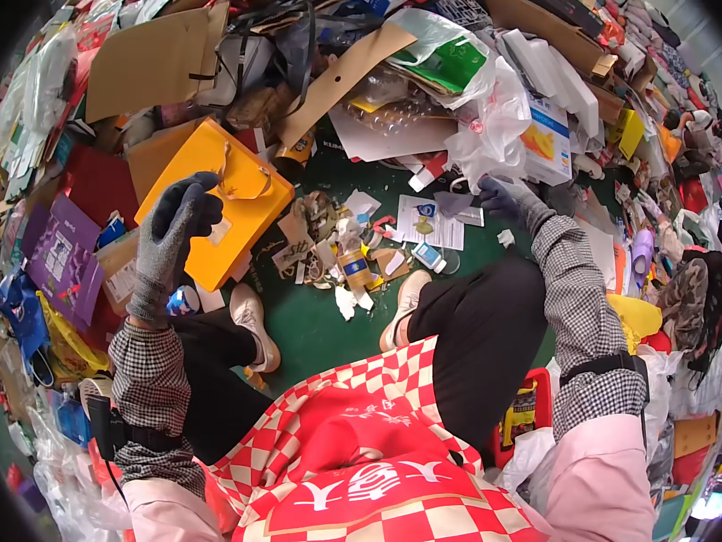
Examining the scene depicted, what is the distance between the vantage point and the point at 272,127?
28.73 inches

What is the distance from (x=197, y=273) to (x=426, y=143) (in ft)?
2.357

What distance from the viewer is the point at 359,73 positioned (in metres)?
0.601

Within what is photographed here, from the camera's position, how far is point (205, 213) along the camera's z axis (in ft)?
0.821

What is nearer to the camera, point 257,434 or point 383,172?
point 257,434

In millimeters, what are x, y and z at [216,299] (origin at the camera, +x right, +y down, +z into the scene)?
(-417, 81, 722)

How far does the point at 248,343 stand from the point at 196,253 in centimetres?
27.0

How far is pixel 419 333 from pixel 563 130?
2.924 ft

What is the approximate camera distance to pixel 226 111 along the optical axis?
685 millimetres

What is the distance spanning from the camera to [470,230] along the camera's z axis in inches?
32.01

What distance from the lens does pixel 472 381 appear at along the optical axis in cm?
32.9

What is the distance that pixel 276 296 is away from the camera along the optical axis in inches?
29.24

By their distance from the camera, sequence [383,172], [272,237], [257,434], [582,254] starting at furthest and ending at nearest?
[383,172], [272,237], [257,434], [582,254]

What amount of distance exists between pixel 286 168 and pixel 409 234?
1.420ft

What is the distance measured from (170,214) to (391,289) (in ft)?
2.037

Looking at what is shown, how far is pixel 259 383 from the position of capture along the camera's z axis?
675 mm

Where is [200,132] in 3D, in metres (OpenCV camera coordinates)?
(-0.415, -0.352, 0.557)

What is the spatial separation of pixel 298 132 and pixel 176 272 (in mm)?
629

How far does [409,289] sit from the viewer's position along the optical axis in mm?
719

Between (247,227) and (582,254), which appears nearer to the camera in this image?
(582,254)

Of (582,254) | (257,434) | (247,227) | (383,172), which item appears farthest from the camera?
(383,172)

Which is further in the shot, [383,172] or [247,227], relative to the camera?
[383,172]

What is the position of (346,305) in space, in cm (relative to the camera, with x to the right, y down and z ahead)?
(-4.0, 9.2, 74.3)
